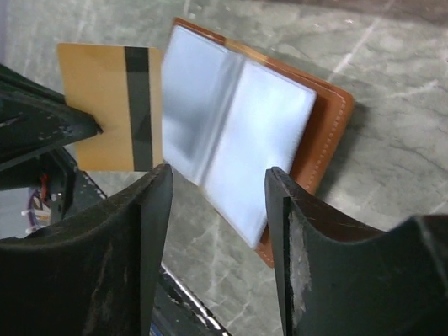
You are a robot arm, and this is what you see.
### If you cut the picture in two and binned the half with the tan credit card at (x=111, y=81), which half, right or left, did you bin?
left

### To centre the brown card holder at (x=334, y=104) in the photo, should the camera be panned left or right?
right

